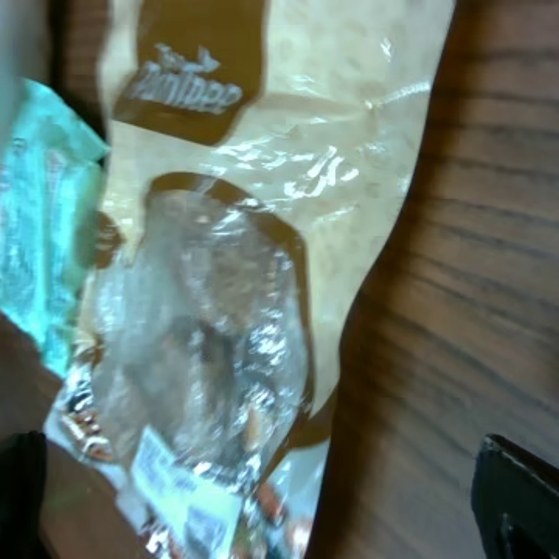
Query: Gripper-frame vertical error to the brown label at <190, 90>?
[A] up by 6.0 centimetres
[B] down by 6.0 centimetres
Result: [A] up by 6.0 centimetres
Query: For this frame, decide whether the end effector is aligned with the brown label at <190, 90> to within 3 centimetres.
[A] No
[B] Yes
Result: [A] No
